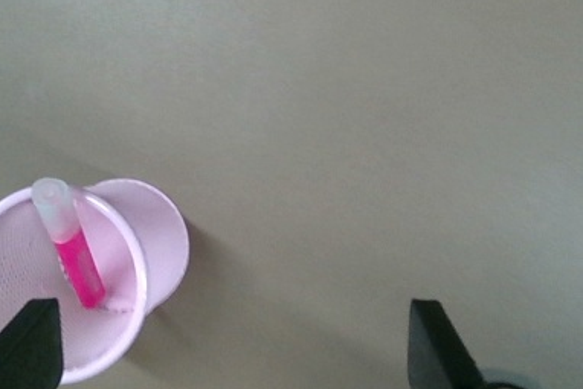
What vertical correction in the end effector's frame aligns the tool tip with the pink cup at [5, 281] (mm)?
The up/down offset of the pink cup at [5, 281] from the tool axis, in the gripper's own frame, is 33 mm down.
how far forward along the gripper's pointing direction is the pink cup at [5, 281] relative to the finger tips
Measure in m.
Measured along the approach axis, the fingertips are short of the pink cup at [5, 281] by 0.127 m.
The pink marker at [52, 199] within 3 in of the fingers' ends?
No.
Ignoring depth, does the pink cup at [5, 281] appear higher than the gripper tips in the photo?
Yes.
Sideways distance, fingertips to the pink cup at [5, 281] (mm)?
In the left-right direction, the pink cup at [5, 281] is displaced from the claw by 124 mm to the left.
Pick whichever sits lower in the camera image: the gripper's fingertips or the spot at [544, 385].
In the camera image, the spot at [544, 385] appears lower than the gripper's fingertips.
